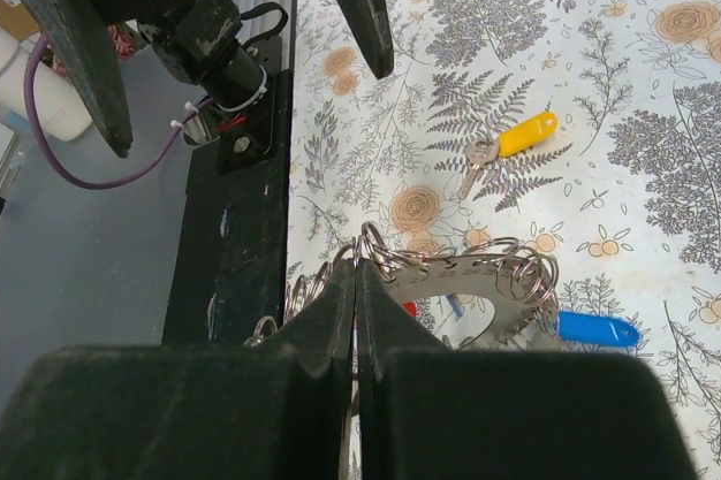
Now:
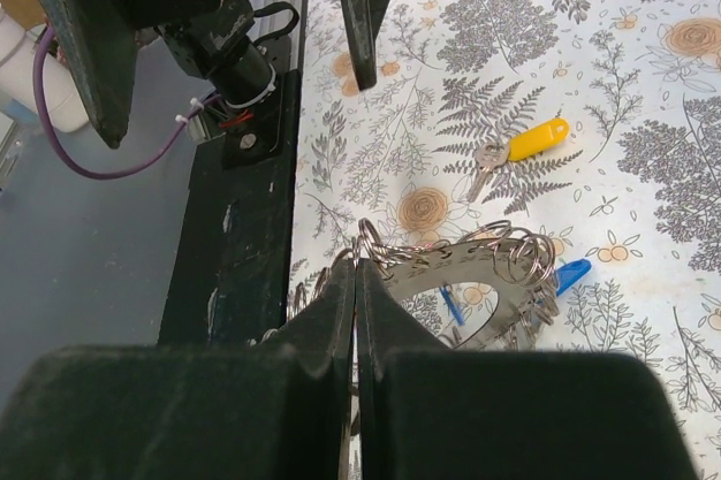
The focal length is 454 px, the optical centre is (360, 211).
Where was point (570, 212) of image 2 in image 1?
[561, 207]
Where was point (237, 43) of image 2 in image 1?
[226, 47]
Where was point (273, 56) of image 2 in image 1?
[264, 57]
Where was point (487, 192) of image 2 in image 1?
[478, 189]
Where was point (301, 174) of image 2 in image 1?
[295, 176]
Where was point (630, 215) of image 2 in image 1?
[620, 209]
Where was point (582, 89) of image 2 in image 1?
[571, 80]
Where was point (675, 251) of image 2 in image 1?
[665, 244]
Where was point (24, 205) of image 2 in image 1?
[28, 215]
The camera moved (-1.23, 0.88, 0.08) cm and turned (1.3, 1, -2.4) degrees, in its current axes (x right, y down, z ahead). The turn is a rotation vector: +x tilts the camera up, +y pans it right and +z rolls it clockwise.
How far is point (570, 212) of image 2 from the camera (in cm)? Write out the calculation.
Same point in image 1: (561, 207)
Lens distortion: small
With the camera's turn undone = (561, 207) rotated by (-1.3, -1, 2.4) degrees = (551, 225)
Disparity in x = 551 - 570 = -19 px
Pixels from centre = 551 - 360 = 191 px
Depth = (focal length * move right - pixels from centre * move ahead) / disparity = (454 * (-1.23) - 191 * 0.08) / (-19) = (-558.42 - 15.28) / (-19) = -573.7 / (-19) = 30.2 cm
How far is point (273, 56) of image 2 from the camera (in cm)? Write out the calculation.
Same point in image 1: (264, 57)
Lens distortion: small
With the camera's turn undone = (264, 57) rotated by (-1.3, -1, 2.4) degrees = (263, 64)
Disparity in x = 263 - 273 = -10 px
Pixels from centre = 263 - 360 = -97 px
Depth = (focal length * move right - pixels from centre * move ahead) / disparity = (454 * (-1.23) - (-97) * 0.08) / (-10) = (-558.42 - (-7.76)) / (-10) = -550.66 / (-10) = 55.1 cm
